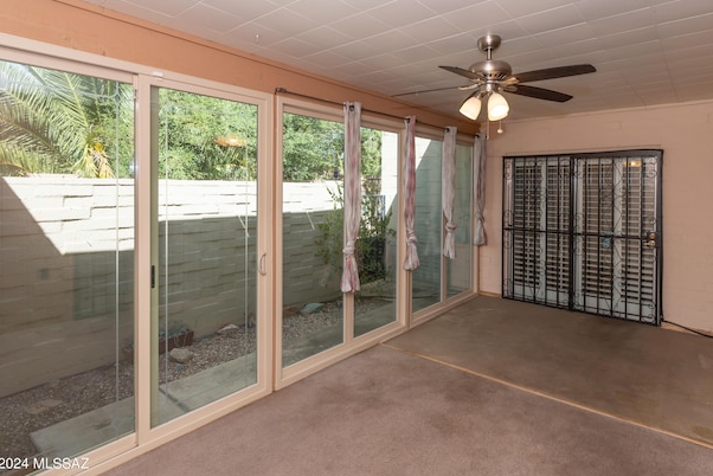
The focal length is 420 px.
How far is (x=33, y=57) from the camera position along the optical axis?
2.08m

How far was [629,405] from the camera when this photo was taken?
9.62ft

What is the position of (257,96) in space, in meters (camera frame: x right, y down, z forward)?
(-0.71, -1.02, 3.00)

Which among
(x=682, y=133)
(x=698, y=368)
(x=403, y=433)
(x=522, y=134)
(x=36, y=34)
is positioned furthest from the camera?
(x=522, y=134)

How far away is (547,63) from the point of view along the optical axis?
3.13m

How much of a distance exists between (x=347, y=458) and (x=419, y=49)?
269 cm

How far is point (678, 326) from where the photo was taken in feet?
15.0

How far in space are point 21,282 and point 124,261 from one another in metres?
0.48

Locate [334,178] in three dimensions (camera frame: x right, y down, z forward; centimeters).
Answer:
(-19, -54, 371)

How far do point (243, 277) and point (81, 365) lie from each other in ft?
3.55

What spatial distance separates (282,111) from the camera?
3.17 m

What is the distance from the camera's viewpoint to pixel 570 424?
2.72 meters

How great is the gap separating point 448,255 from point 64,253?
12.6ft

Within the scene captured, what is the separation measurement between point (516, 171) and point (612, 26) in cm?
330

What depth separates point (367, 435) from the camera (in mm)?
2635

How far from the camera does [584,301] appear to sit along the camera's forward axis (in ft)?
17.1

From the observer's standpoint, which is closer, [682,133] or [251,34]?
[251,34]

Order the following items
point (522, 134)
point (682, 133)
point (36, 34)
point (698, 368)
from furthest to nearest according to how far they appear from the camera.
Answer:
point (522, 134) → point (682, 133) → point (698, 368) → point (36, 34)

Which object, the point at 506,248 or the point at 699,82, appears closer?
the point at 699,82

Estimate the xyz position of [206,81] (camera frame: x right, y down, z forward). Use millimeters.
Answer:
(-977, -1025, 2719)

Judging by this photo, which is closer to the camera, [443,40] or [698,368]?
[443,40]

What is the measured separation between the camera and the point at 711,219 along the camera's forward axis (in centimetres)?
434

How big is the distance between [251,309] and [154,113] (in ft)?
4.88
